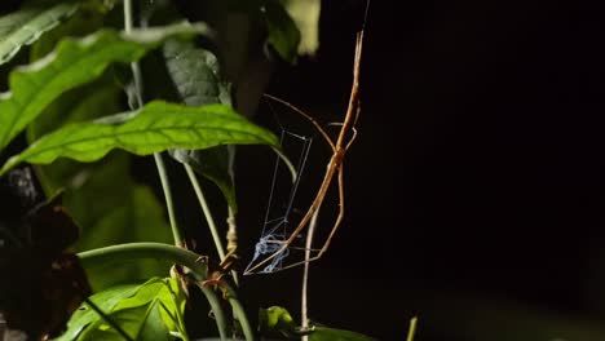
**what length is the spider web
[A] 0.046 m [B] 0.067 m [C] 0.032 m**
A

